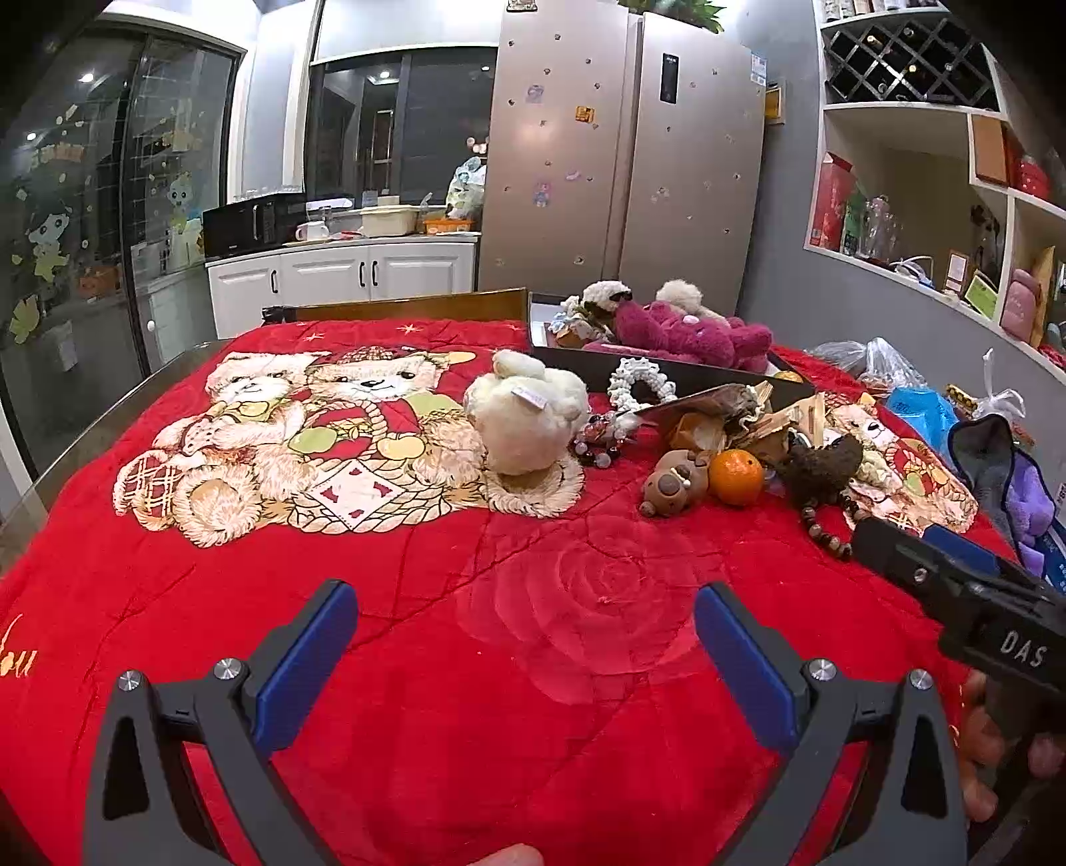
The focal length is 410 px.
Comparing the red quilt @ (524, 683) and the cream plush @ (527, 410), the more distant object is the cream plush.
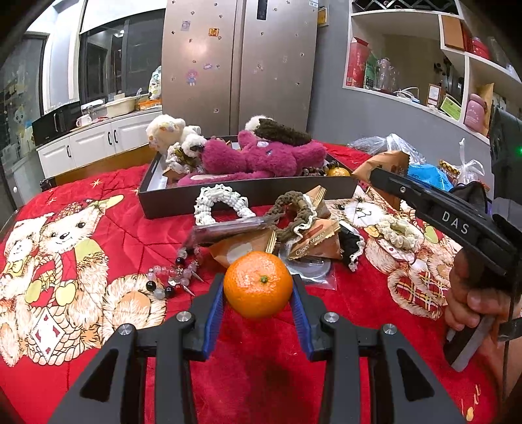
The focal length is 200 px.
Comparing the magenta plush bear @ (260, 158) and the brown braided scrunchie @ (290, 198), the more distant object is the magenta plush bear.
